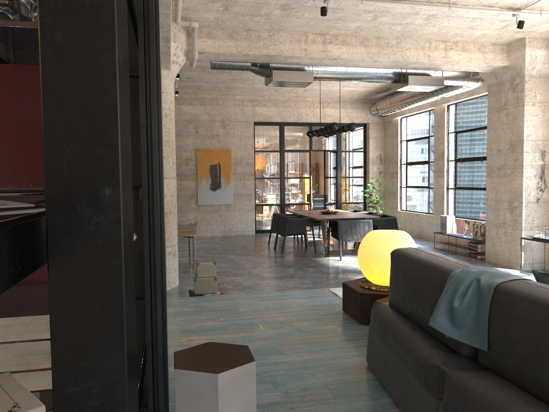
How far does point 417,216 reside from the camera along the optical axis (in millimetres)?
12039

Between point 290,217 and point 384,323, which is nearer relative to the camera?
point 384,323

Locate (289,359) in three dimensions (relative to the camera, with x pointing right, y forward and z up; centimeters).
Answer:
(9, 282, -91)

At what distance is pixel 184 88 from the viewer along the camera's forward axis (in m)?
11.8

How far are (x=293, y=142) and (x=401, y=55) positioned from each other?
252 inches

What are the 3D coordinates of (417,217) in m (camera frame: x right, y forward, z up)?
(3.63, 12.04, -0.29)

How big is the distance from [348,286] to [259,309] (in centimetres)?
77

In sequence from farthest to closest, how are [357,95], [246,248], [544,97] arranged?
[357,95]
[246,248]
[544,97]

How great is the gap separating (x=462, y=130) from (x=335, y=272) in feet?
15.8

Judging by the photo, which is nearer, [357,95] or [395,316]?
[395,316]

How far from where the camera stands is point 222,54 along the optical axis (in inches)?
269

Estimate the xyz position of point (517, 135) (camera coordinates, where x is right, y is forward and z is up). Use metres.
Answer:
(3.95, 7.75, 1.14)

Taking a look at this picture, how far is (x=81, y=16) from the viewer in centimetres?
26

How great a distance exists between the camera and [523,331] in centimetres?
152

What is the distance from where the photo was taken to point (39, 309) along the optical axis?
1264 mm

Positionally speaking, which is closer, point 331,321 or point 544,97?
point 331,321

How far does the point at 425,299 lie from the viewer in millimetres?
2108

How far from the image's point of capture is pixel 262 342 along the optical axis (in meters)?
3.12

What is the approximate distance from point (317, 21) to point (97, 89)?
671cm

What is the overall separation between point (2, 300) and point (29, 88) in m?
0.61

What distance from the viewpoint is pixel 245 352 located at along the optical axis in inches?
78.1

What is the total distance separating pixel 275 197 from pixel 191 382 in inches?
462

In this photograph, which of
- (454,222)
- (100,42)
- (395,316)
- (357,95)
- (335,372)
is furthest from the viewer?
(357,95)
